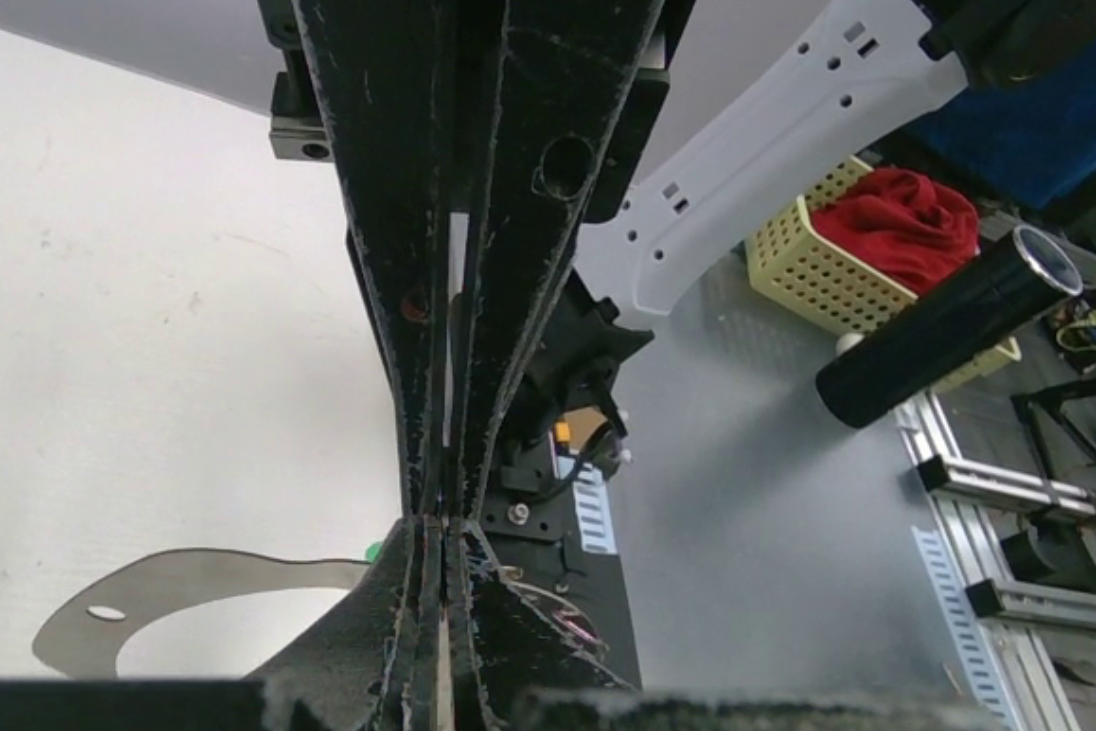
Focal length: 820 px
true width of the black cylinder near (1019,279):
6.5 cm
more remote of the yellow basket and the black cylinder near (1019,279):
the yellow basket
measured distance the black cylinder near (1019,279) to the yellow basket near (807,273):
18.9 cm
